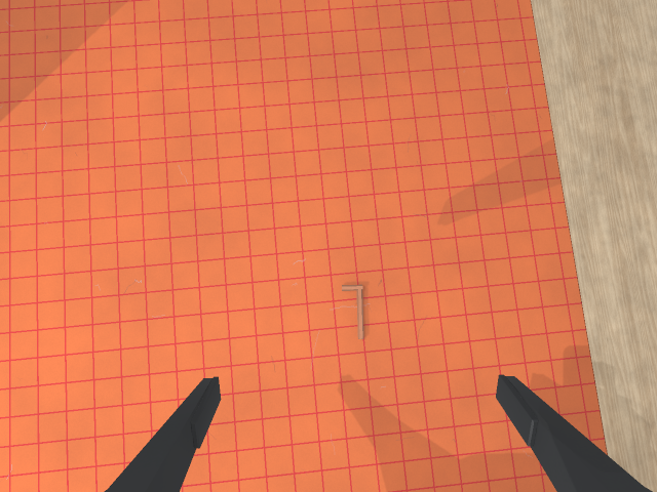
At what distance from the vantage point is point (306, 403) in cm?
22.0

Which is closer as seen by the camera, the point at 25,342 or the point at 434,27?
the point at 25,342

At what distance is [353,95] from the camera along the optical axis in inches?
9.54

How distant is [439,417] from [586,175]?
3.191 ft

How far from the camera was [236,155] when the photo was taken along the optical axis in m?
0.236

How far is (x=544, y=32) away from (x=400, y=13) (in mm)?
990

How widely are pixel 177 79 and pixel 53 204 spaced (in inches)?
4.51

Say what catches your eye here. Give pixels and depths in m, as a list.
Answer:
- hex key (359, 306): 0.224 m

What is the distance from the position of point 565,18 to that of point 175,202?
1209 mm

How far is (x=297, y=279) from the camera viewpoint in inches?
8.97

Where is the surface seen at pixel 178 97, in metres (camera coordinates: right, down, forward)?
(-0.101, -0.100, 0.239)

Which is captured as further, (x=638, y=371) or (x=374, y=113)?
(x=638, y=371)

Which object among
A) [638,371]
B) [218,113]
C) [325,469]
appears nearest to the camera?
[325,469]

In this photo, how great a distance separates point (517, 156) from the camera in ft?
0.789

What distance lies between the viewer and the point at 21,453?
0.698ft

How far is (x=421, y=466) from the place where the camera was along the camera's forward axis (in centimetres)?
21.7

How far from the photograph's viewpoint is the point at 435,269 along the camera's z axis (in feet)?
0.757

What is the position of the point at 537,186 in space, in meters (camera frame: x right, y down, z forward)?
(0.140, -0.040, 0.238)
